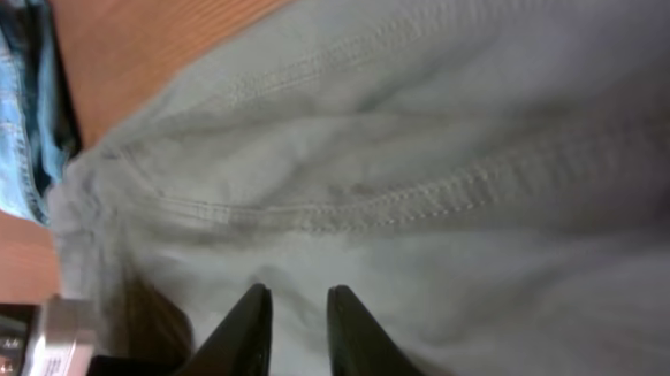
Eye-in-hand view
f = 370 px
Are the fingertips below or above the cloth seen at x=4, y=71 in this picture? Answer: below
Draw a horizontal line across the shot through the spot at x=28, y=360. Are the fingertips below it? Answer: no
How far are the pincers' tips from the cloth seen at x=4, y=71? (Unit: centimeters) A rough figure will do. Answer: 41 centimetres
